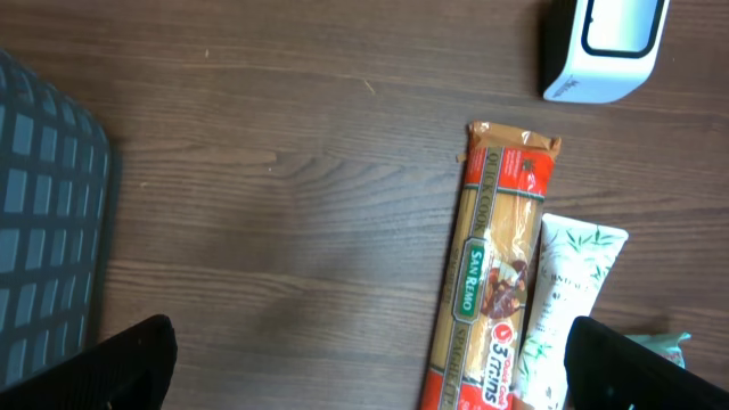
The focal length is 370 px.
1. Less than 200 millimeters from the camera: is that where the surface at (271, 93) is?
No.
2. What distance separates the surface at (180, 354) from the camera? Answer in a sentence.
It's roughly 361 millimeters from the lens.
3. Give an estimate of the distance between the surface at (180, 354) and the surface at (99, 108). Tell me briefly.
About 262 millimeters, straight-line.
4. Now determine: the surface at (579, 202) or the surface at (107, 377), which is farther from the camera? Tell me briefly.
The surface at (579, 202), by depth.
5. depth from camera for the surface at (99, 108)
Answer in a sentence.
It's roughly 374 millimeters from the lens.
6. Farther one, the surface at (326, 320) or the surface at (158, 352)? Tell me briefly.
The surface at (326, 320).
